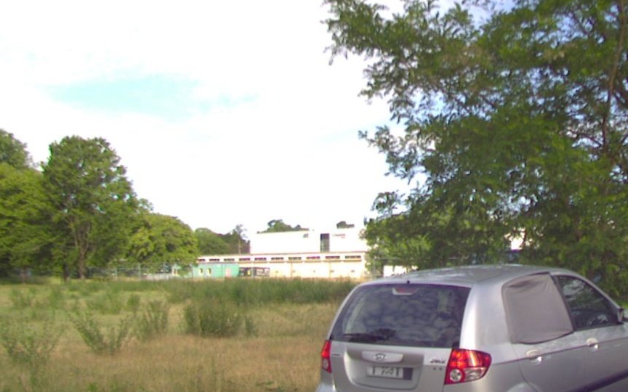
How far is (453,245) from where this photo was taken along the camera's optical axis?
10.2 m

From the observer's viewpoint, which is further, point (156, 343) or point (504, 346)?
point (156, 343)

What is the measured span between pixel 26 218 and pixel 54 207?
4.44m

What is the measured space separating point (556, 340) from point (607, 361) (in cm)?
84

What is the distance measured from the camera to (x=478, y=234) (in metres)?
9.76

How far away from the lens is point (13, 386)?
9.05 m

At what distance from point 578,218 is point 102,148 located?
54.4 metres

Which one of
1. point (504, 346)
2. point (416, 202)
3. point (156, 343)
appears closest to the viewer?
point (504, 346)

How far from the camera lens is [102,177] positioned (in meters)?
57.3

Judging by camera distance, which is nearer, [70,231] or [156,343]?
[156,343]

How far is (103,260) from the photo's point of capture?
57909 millimetres

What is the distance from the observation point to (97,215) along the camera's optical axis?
5546cm

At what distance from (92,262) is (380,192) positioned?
48794 millimetres

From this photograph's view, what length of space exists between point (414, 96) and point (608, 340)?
4.95 meters

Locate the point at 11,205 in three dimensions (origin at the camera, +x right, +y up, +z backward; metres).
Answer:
(-24.92, -0.91, -65.23)

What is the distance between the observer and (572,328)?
524 centimetres

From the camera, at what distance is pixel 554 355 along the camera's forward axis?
4.86m

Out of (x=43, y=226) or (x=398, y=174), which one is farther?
(x=43, y=226)

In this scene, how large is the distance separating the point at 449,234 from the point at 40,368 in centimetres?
594

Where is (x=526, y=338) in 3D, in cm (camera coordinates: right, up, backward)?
(144, -94, -471)

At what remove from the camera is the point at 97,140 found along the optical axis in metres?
59.2

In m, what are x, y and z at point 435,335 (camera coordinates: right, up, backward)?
(0.86, -0.96, -5.03)

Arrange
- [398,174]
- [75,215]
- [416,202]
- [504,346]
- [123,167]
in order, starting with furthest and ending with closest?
[123,167], [75,215], [398,174], [416,202], [504,346]
